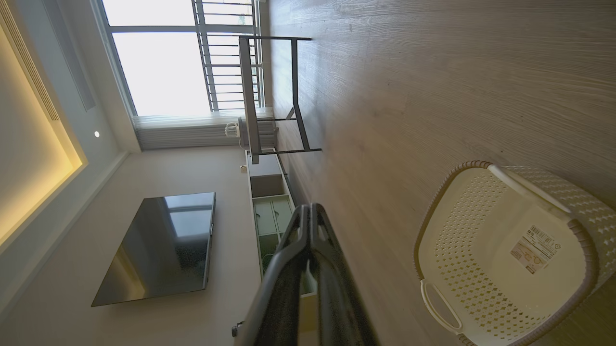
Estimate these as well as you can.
point (348,181) vs point (452,142) depth delta ... 74 cm
point (206,186) vs point (349,216) depth delta ... 130 cm
camera depth of point (123,296) ... 148 cm
depth to point (156,323) ... 144 cm
depth reading for point (320,194) ... 194 cm
3D dist point (156,323) to point (123,296) ... 28 cm
